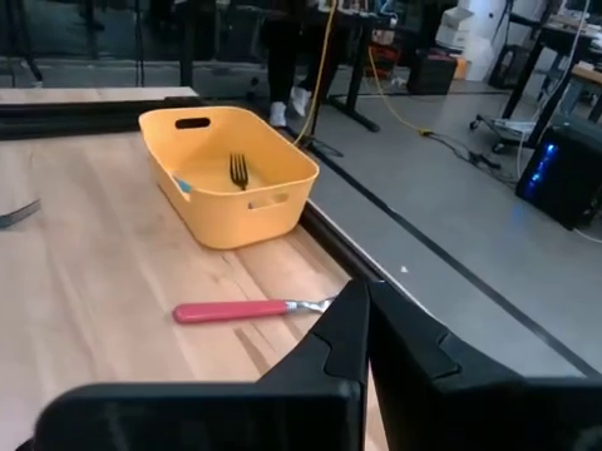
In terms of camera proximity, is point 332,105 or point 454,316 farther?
point 332,105

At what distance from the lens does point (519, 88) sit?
3.537m

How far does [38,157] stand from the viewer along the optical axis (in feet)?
1.724

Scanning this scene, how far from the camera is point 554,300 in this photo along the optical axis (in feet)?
6.106

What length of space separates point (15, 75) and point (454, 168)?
3.091m

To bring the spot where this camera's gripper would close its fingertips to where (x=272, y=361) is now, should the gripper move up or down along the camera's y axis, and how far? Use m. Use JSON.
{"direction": "down", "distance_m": 0.092}

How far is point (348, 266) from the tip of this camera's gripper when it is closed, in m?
0.330

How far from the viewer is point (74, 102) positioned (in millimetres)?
667

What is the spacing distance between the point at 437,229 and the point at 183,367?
2.090 m

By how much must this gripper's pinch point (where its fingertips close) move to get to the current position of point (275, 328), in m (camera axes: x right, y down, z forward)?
(-0.041, 0.072, 0.251)

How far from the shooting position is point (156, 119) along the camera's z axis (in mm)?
499

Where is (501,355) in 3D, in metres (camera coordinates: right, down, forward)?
(0.783, 0.508, 1.530)

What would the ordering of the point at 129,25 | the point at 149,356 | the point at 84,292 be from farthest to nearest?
the point at 129,25
the point at 84,292
the point at 149,356

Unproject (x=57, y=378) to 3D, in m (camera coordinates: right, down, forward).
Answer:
(-0.169, 0.107, 0.295)

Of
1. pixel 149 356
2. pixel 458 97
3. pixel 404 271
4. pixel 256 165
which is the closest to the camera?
pixel 149 356

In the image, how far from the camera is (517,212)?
2544mm

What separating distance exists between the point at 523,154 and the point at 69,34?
3.686 m

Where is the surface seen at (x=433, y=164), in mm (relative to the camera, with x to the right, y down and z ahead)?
(976, -447, 2930)

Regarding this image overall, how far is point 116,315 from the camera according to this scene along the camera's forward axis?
0.347 metres

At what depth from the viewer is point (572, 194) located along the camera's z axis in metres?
2.390

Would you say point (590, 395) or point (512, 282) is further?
point (512, 282)

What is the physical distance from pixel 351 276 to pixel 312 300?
5.7 cm

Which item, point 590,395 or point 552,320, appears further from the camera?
point 552,320

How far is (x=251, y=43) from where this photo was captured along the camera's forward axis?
11.536ft

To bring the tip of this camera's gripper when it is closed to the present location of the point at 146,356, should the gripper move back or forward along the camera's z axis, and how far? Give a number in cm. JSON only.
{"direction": "forward", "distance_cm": 21.2}

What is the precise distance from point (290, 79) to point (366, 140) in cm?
72.8

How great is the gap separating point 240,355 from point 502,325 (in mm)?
1649
